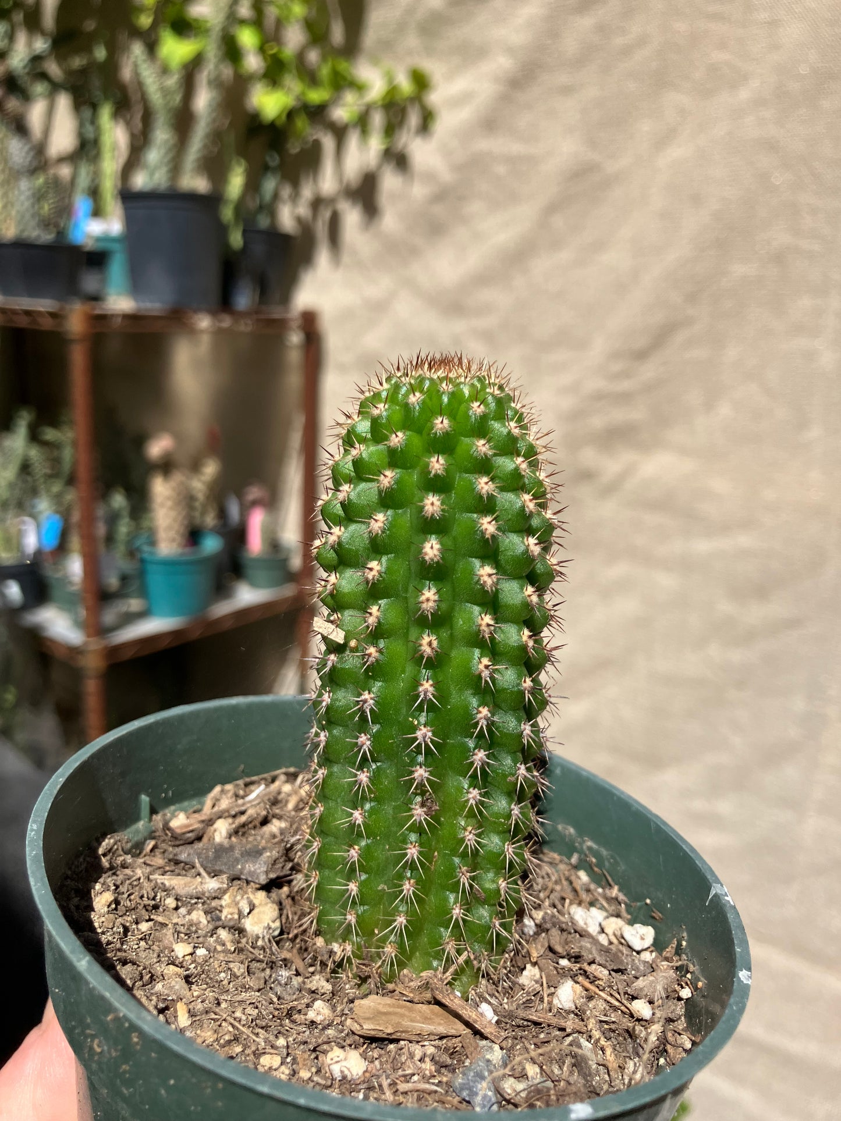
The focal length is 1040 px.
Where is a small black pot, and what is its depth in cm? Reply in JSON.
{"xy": [174, 248], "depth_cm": 128.4}
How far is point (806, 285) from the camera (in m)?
0.918
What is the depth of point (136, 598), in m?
1.421
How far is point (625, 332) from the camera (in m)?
1.034
